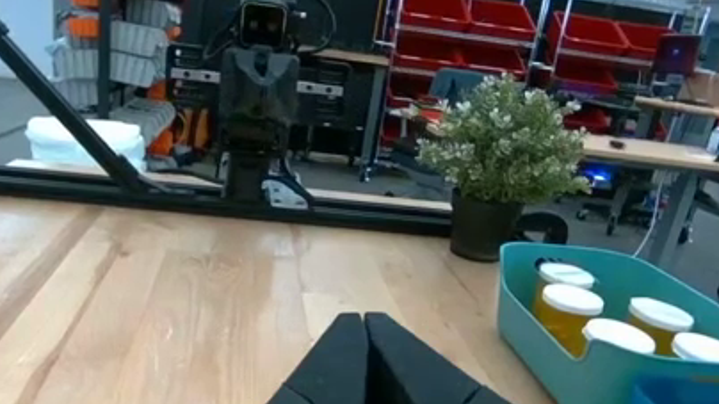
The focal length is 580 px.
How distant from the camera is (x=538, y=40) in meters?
4.824

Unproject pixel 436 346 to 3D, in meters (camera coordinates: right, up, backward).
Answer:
(0.066, -0.125, -0.498)

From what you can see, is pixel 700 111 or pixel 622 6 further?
pixel 622 6

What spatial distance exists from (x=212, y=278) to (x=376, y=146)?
13.908ft

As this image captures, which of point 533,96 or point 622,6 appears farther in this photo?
point 622,6

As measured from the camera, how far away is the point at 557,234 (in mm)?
816

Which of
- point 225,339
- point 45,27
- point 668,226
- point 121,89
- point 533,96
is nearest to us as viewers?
point 225,339

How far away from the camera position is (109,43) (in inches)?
99.79

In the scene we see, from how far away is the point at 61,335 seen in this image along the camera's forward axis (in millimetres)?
410

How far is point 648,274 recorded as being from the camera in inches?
21.31

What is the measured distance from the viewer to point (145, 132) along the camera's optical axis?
2.725 meters

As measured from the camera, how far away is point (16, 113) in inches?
169.50

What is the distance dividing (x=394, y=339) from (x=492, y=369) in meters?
0.416

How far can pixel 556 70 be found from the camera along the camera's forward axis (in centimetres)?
478.3

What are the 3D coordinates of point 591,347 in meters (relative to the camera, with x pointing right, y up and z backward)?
(0.149, -0.095, -0.382)

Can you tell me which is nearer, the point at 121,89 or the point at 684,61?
the point at 121,89

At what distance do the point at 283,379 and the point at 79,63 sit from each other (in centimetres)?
256.4

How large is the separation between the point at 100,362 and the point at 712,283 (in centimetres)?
381.1

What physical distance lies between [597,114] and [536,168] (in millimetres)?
4150

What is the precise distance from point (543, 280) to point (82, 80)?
258.5 centimetres

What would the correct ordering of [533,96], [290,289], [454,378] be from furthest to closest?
[533,96] > [290,289] > [454,378]

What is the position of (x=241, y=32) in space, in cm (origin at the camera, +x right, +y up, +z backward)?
(-12.1, 17.1, -58.4)

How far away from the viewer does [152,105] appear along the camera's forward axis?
3039 mm
